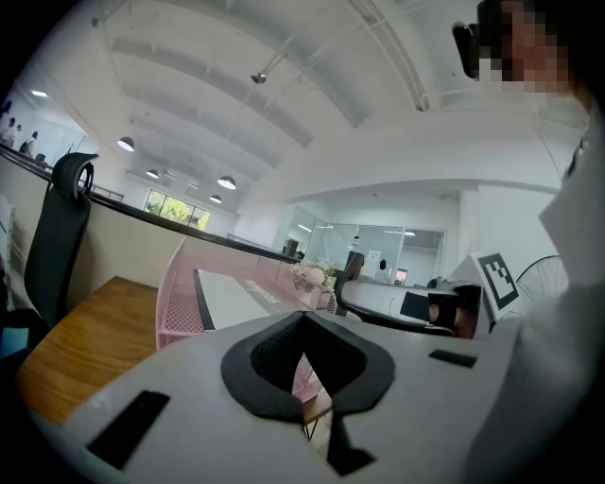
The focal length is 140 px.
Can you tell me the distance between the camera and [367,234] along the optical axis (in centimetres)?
355.2

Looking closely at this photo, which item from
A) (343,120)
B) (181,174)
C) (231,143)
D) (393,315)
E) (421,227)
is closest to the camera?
(393,315)

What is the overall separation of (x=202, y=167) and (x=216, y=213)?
5.691 ft

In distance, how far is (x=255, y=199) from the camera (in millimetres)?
4379

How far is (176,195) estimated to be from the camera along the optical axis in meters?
4.026

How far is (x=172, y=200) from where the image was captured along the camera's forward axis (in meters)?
4.010

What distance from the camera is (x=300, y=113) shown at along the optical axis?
7.226 ft

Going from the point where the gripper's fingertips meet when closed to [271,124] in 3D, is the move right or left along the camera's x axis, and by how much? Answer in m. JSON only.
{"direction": "left", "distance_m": 0.685}

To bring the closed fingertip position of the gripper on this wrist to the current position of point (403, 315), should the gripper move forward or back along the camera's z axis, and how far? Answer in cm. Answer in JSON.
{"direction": "back", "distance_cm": 2.7}

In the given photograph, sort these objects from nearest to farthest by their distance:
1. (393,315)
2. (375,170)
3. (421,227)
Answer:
(393,315) → (375,170) → (421,227)

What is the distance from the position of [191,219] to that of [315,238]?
4596 mm

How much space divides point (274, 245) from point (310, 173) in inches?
69.24

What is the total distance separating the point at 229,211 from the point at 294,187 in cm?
351.9

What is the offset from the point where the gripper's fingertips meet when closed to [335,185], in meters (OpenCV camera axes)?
(0.481, -0.907, 1.980)

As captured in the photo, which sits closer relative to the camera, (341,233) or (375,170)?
(375,170)

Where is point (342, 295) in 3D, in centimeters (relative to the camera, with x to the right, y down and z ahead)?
(3.4, 4.7, 11.7)

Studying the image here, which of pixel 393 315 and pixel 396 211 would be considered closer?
pixel 393 315

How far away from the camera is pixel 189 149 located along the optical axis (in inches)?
125.22

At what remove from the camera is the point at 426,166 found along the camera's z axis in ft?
3.758

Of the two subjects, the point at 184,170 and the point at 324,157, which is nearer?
the point at 324,157

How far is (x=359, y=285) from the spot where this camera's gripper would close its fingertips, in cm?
4.4

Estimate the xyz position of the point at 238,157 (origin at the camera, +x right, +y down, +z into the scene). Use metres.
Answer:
(-1.871, -2.427, 3.584)

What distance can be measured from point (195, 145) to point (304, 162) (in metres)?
3.285

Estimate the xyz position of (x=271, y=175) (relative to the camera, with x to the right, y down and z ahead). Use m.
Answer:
(-0.938, -1.956, 3.971)

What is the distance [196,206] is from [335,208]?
16.423ft

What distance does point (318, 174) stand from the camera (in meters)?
2.473

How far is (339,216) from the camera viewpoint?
4.136 m
